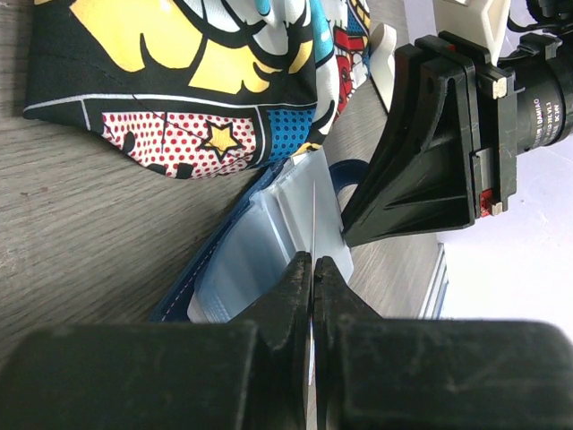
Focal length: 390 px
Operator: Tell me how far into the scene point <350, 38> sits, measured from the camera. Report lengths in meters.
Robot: It's 0.307 meters away.
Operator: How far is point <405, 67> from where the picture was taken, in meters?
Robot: Its depth is about 0.215 meters.
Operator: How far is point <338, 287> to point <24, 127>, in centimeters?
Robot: I'd say 9.4 centimeters.
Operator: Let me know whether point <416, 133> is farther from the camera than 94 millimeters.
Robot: yes
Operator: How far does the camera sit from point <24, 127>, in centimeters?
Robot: Looks like 10.7 centimeters.
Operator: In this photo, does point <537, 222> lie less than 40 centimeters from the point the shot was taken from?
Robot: no
